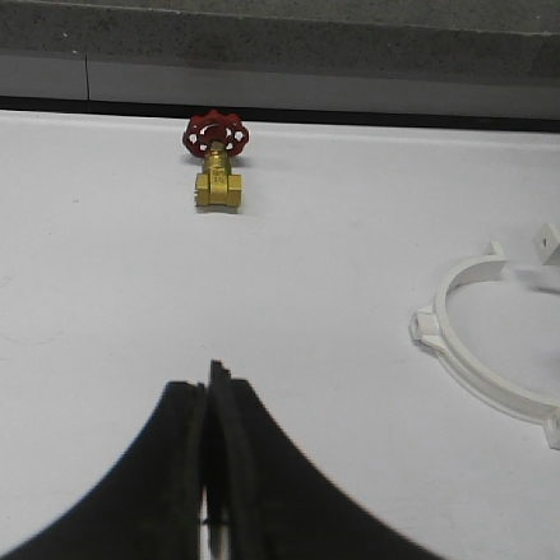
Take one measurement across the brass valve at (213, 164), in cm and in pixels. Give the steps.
Actual span ≈ 7.3 cm
Opposite edges: (210, 205), (218, 114)
Span in the image = √((218 − 210)² + (205 − 114)²) = 91 px
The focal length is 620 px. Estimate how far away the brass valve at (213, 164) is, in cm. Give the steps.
Depth = focal length × actual span / span in the image = 620 × 7.3 / 91 = 49.7 cm
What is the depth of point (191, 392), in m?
0.120
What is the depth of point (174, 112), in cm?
56.0
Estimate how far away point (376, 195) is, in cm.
50.2
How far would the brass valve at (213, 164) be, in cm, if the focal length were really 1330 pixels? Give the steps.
Depth = focal length × actual span / span in the image = 1330 × 7.3 / 91 = 106.7 cm
